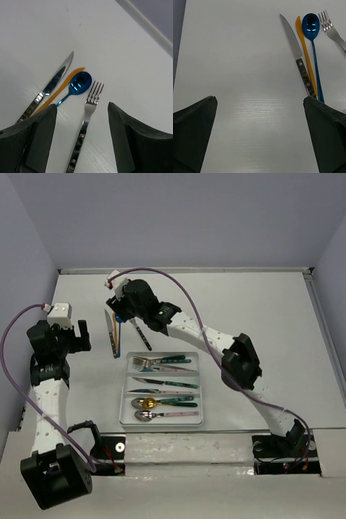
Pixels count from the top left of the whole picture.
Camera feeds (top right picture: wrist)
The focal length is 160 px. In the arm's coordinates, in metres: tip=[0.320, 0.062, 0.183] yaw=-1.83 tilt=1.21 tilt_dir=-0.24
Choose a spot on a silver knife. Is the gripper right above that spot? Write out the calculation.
Silver knife: at (292, 41)
Going straight down, the gripper lands at: (267, 117)
Offset right in the image ≈ 0.056 m
Offset up in the image ≈ 0.162 m
Image right, in the arm's axes = (cos(yaw), sin(yaw)) = (cos(-1.83), sin(-1.83)) = (-0.256, -0.967)
Image up, in the arm's axes = (-sin(yaw), cos(yaw)) = (0.967, -0.256)
Move = offset right × image right + offset up × image up = 0.056 × (-0.256, -0.967) + 0.162 × (0.967, -0.256) = (0.142, -0.096) m
Target = tip + move = (0.320, 0.062) + (0.142, -0.096) = (0.462, -0.034) m
Length of the move = √(0.142² + (-0.096)²) = 0.171 m
Lined up (within 0.02 m)? 0.171 ≥ 0.02, so no
